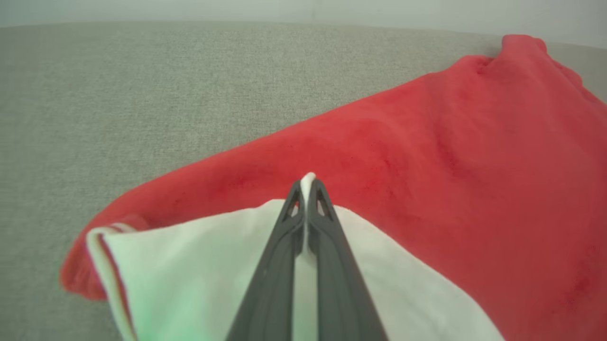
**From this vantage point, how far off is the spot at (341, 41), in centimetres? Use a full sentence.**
The distance between the lens and the spot at (341, 41) is 22.6 centimetres.

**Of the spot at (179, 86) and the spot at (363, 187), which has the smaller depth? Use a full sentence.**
Of the spot at (179, 86) and the spot at (363, 187), the one in front from the camera's view is the spot at (363, 187).

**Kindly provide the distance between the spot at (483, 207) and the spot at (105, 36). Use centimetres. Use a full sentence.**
Going straight from the spot at (483, 207) to the spot at (105, 36) covers 33.7 centimetres.

